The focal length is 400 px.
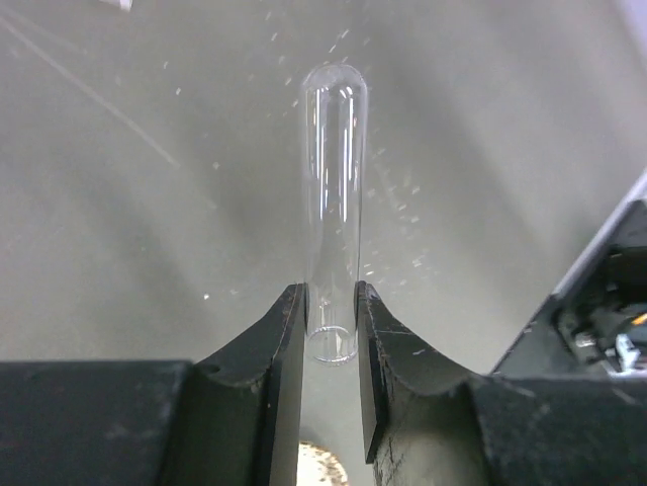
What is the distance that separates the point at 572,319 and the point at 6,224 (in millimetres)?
421

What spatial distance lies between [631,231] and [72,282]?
1.619ft

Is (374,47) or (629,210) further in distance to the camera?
(629,210)

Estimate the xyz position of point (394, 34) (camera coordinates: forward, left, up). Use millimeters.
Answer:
(307, -52, 163)

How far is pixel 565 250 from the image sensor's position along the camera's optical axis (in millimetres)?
373

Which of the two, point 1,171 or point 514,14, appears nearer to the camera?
point 1,171

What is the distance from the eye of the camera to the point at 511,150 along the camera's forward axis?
1.156ft

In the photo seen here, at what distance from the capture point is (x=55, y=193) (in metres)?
0.20

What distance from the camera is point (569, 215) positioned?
0.38 meters

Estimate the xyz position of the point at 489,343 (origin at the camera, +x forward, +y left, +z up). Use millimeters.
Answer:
(322, -132, -82)

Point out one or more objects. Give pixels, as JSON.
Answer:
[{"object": "long clear test tube", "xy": [334, 203]}]

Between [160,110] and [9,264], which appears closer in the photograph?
[9,264]

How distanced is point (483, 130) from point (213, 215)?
0.793 feet

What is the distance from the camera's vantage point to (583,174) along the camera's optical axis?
0.40 meters

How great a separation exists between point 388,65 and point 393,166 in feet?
0.26

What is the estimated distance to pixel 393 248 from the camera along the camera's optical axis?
289 millimetres

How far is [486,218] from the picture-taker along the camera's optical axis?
33.2cm

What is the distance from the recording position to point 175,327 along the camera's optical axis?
0.22m
